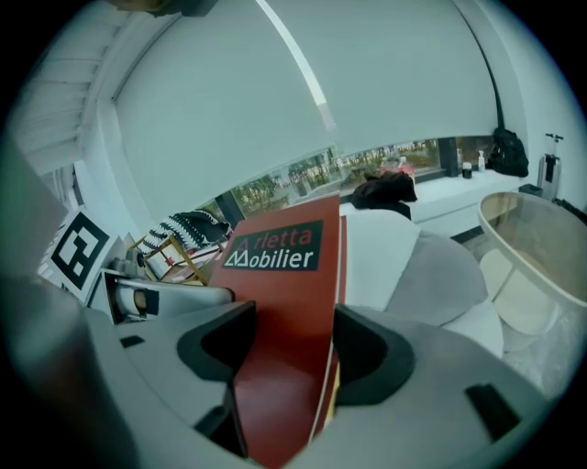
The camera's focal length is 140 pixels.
Please report the distance between the lens and the spot at (193, 197). Tell me briefly. -> The depth is 33.0 in.
Given 53 in, is the spot at (249, 130) nearer the camera than that? (Y/N) -> Y
Where along the depth axis is the spot at (285, 297), counting from the camera? Tell me briefly. -> The depth is 3.9 in.
How far into the scene is the spot at (370, 199), counting from the camera? Tell me briefly. -> I'd estimate 25.4 in.
Which one is closer to the lens, the spot at (382, 231) or the spot at (314, 340), in this image? Tell me briefly. -> The spot at (314, 340), I think.
